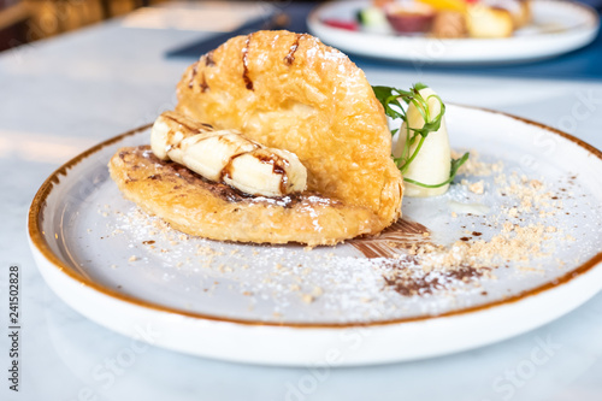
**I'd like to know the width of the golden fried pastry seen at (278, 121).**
about 4 in

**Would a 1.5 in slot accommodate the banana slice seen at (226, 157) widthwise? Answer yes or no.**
yes

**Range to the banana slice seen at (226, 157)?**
about 15 in

